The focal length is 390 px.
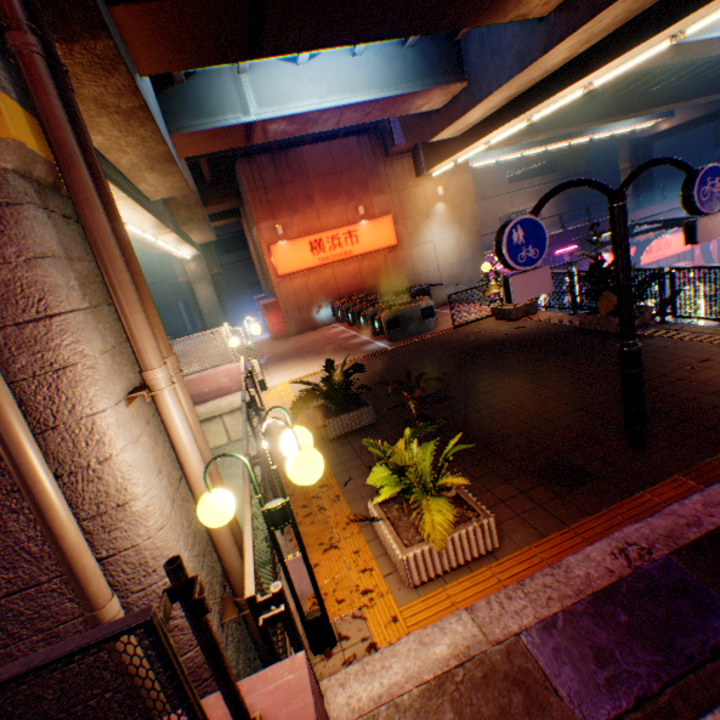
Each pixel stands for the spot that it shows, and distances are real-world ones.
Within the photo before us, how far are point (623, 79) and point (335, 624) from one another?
3369cm

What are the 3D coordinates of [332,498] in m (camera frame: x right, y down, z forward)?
(-0.42, 2.02, 5.70)

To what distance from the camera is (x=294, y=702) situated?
2356mm

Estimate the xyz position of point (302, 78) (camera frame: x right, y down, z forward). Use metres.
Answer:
(-1.71, -8.42, 11.48)

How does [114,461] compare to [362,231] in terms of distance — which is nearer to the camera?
[114,461]

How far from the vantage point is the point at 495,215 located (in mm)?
50184

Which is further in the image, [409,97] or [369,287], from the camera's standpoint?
[369,287]

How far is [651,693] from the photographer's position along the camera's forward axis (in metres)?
2.81

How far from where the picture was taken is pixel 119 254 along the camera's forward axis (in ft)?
10.5

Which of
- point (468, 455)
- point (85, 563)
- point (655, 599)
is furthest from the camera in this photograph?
point (468, 455)

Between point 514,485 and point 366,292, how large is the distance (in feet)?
56.1

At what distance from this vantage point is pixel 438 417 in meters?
7.37

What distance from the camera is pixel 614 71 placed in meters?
10.7

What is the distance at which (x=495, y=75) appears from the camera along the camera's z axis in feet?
38.4

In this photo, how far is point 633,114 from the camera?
1127 inches

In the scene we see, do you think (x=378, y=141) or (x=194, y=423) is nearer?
(x=194, y=423)

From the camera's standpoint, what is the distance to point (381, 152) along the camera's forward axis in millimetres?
20055

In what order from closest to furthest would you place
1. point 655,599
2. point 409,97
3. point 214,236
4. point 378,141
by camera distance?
point 655,599
point 409,97
point 378,141
point 214,236

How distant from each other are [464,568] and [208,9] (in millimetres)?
8970

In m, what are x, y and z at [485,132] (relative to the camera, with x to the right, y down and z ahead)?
(4.77, -8.71, 14.95)

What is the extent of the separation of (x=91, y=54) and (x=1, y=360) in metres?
5.15

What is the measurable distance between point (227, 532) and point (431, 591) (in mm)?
2104

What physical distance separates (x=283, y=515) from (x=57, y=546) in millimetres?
1591
